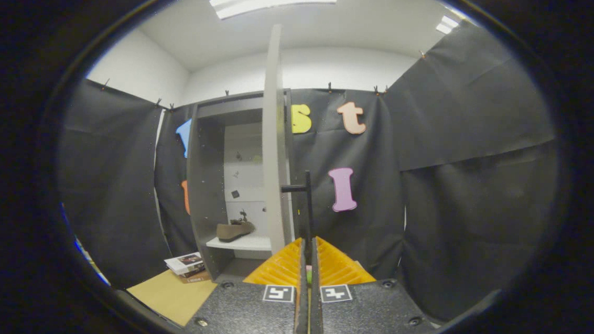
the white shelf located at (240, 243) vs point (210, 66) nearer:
The white shelf located at (240, 243).
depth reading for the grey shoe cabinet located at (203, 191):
24.4 inches.
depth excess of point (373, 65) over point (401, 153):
10.8 inches.
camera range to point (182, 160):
40.6 inches.
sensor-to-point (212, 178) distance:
27.5 inches.
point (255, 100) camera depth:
22.6 inches.
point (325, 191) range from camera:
39.0 inches.
